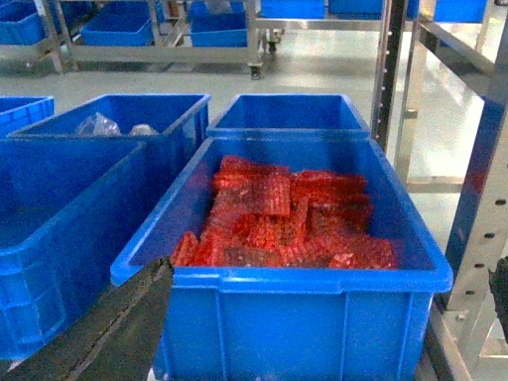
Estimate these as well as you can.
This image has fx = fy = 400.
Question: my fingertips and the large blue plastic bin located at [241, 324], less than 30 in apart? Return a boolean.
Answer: True

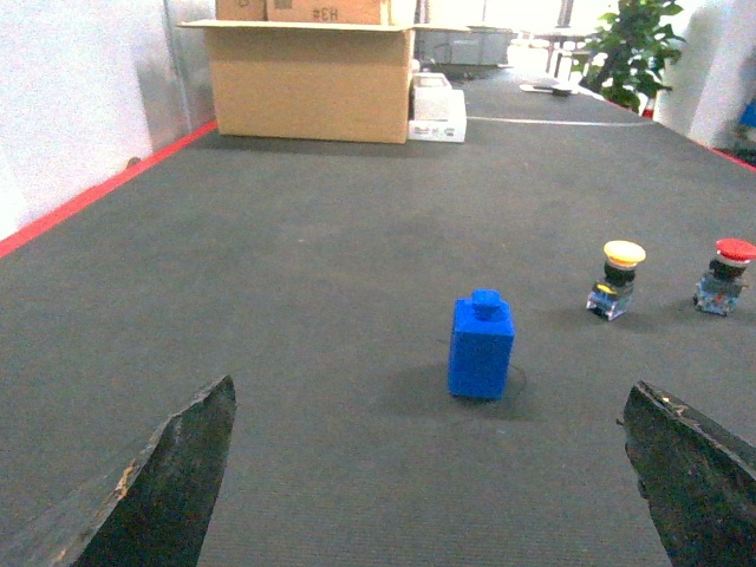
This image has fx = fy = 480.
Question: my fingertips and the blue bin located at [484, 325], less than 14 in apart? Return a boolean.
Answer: True

